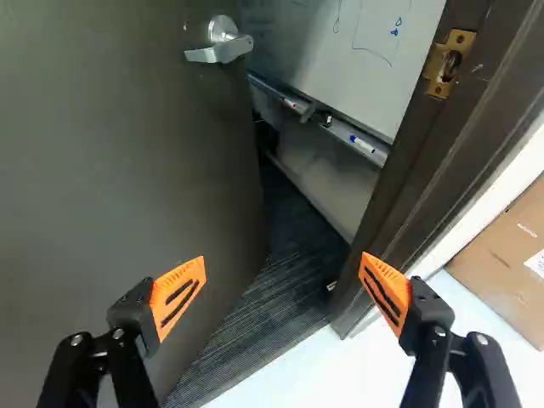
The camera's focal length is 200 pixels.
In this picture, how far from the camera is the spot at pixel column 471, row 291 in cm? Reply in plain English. The range from the camera to the spot at pixel column 471, row 291 is 101.1 cm.
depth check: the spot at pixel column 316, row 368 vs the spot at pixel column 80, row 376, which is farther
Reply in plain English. Of the spot at pixel column 316, row 368 and the spot at pixel column 80, row 376, the one with the larger depth is the spot at pixel column 316, row 368.
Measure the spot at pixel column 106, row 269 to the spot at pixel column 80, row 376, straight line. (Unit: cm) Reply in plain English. In the real scene, the spot at pixel column 106, row 269 and the spot at pixel column 80, row 376 are separated by 37.7 cm, point to point.
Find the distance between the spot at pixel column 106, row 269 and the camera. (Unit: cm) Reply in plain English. The spot at pixel column 106, row 269 sits 37.4 cm from the camera.
